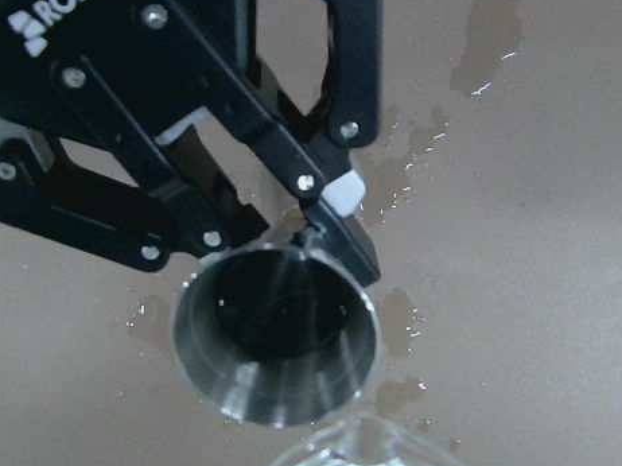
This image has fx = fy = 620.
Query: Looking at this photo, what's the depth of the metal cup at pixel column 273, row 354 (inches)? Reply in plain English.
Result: That's 6.8 in.
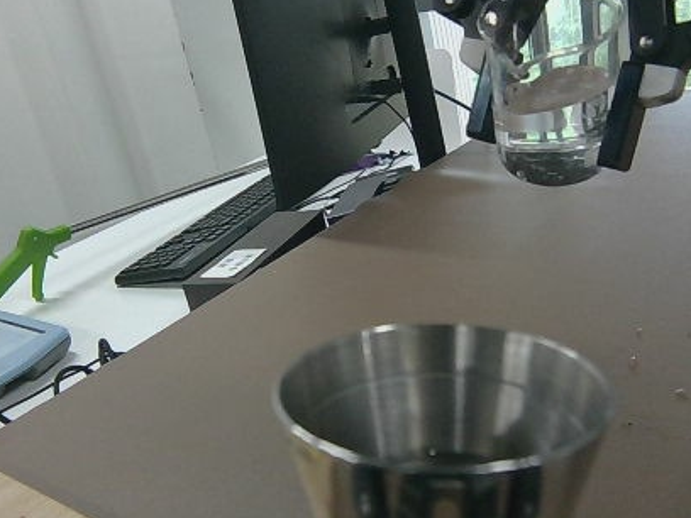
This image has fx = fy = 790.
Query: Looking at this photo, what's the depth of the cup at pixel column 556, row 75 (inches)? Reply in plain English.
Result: That's 10.0 in.
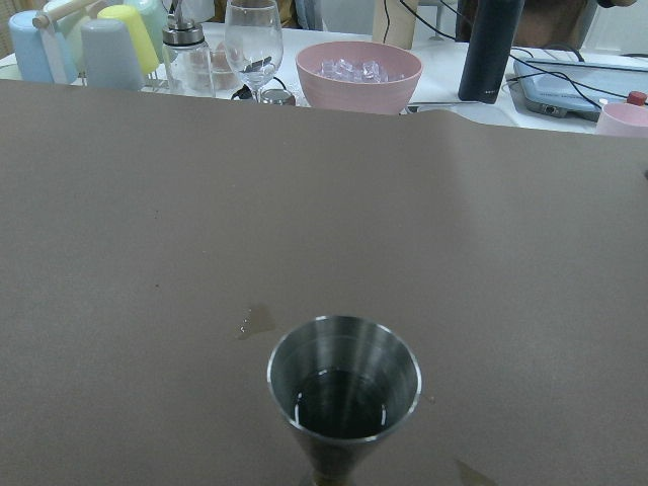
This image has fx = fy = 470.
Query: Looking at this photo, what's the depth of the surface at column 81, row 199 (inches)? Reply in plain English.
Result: That's 16.0 in.
